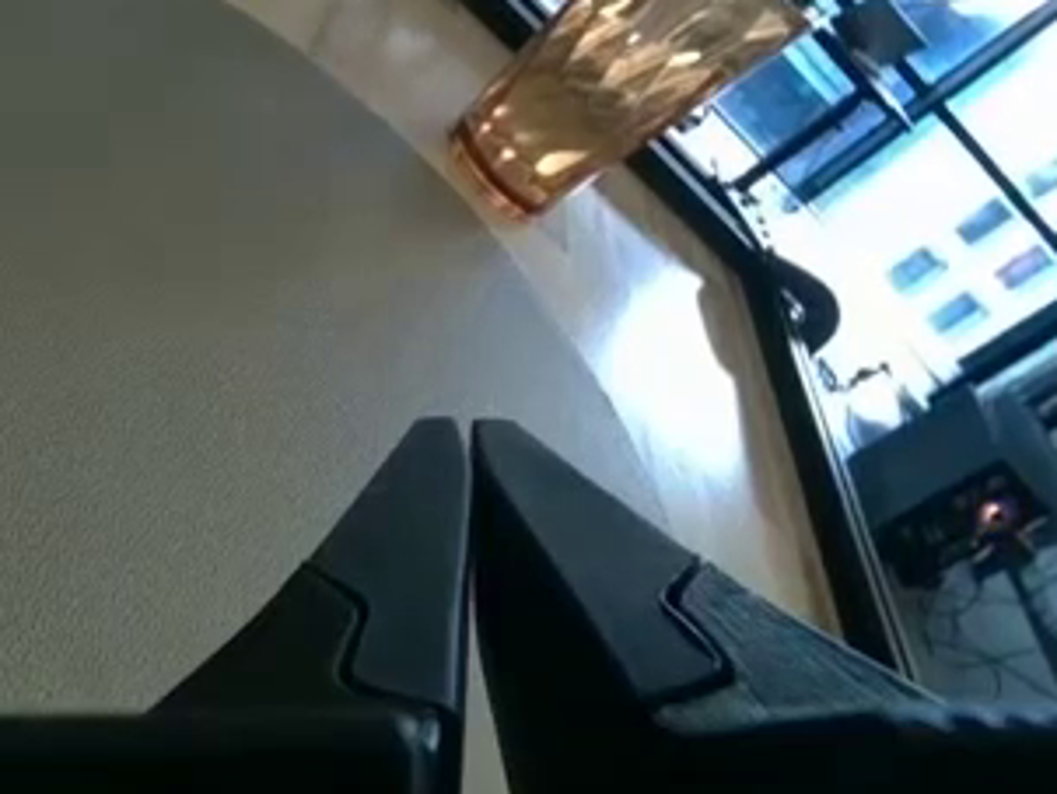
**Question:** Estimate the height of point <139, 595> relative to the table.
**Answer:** About 0.0 cm.

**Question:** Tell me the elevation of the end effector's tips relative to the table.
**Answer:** About 13.2 cm.

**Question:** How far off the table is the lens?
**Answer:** About 18.6 cm.

